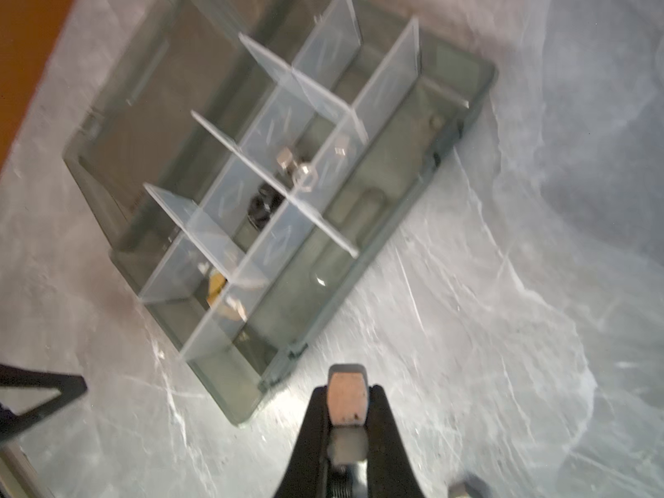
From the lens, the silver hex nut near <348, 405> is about 8 centimeters away.
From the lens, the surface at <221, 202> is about 24 centimeters away.
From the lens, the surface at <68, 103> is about 41 centimeters away.
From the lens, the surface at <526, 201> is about 20 centimeters away.
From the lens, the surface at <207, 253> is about 22 centimeters away.
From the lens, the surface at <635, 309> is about 17 centimeters away.
